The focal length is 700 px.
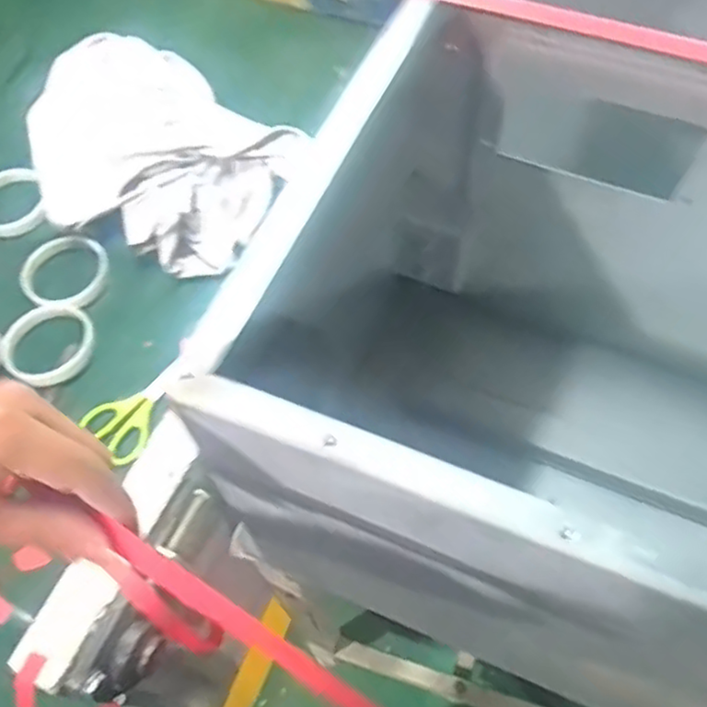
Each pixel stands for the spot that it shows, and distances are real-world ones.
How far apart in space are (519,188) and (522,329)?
146mm

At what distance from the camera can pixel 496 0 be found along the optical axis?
0.408 m

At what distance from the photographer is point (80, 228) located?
0.716 meters

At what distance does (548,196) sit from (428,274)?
112mm

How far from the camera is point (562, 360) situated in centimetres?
62.6

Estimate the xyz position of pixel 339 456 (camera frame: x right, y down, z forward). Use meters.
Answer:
(-0.006, 0.041, 0.280)

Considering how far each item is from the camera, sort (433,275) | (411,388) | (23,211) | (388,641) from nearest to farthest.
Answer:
(433,275) → (411,388) → (23,211) → (388,641)

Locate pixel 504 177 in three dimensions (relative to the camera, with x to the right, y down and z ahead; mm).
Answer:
(115, -134, 528)

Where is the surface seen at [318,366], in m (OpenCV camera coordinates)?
(-0.032, 0.012, 0.646)

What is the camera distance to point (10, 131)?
943mm

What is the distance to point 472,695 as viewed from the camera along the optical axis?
40.99 inches

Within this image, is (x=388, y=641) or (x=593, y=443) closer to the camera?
(x=593, y=443)

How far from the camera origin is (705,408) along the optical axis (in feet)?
2.014

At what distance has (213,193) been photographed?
0.719 m

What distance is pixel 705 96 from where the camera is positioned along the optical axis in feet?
1.355

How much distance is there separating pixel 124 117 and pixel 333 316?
0.348 m

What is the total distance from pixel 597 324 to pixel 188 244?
1.293ft

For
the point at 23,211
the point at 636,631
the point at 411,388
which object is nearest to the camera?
the point at 636,631

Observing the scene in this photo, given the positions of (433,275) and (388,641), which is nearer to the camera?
(433,275)

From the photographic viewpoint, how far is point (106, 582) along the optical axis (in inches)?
21.60

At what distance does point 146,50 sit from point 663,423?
2.348ft

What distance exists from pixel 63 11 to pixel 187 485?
2.529 feet
